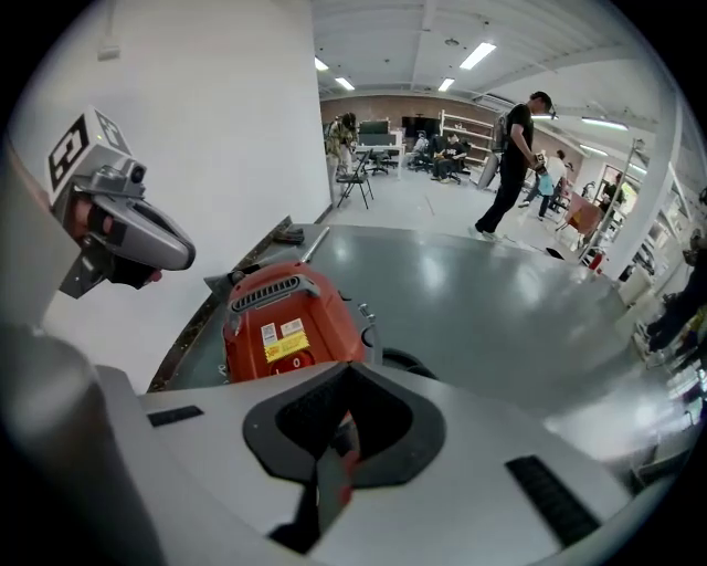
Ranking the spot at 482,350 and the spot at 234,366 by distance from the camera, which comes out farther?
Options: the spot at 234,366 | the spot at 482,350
the spot at 482,350
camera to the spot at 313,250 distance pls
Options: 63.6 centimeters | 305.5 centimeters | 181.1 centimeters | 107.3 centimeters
107.3 centimeters
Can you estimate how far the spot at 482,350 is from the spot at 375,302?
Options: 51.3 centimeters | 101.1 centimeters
51.3 centimeters
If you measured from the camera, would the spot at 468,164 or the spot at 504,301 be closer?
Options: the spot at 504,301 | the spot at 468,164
the spot at 504,301
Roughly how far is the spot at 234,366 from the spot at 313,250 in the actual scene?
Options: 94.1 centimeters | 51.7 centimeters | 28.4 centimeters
94.1 centimeters
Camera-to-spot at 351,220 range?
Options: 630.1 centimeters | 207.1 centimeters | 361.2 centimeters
207.1 centimeters
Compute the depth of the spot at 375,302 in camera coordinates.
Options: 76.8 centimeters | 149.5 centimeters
76.8 centimeters
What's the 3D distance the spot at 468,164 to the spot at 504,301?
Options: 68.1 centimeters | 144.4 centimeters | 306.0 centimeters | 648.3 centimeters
648.3 centimeters
